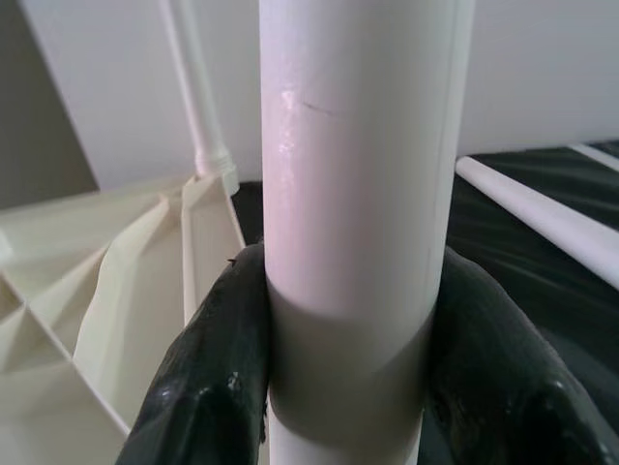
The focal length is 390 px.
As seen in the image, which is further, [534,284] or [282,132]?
[534,284]

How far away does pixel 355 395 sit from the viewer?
0.070 meters

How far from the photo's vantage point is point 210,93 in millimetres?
479

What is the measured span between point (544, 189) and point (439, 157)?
17.31 inches

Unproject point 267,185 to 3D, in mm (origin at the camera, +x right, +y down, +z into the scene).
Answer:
(-7, -7, 69)

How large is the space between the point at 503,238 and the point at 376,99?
1.135 ft

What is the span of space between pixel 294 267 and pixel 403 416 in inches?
1.42

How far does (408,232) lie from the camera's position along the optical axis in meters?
0.062

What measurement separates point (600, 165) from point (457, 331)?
53.3cm

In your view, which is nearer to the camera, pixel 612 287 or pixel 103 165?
pixel 612 287

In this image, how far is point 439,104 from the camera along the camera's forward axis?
0.060m

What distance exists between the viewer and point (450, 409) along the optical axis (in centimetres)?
6.3

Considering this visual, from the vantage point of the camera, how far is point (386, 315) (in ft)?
0.212

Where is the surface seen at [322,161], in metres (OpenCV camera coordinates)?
(0.002, -0.010, 0.061)

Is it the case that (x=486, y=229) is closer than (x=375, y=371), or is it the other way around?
(x=375, y=371)

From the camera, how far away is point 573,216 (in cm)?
33.2

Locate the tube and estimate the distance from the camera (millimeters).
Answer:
(357,195), 61 millimeters

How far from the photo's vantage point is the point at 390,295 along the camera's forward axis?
0.208 feet
